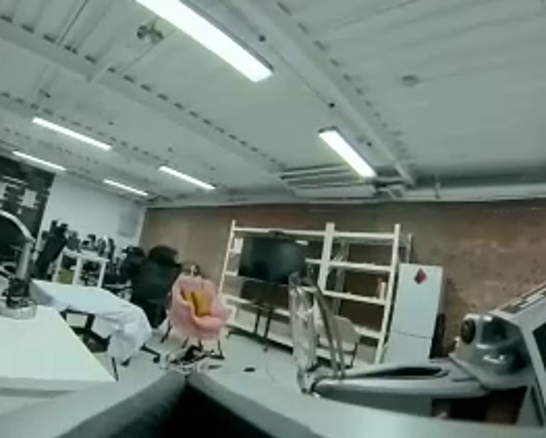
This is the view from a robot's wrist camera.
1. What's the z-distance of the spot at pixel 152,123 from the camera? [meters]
around 4.034 meters
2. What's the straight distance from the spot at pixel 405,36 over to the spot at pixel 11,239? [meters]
around 5.648 meters
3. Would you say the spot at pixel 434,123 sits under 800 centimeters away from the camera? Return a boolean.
true
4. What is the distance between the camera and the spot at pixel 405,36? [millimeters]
around 2197 millimeters
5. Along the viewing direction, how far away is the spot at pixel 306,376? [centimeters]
around 20.3 centimeters
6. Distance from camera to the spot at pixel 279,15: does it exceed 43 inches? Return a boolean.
true
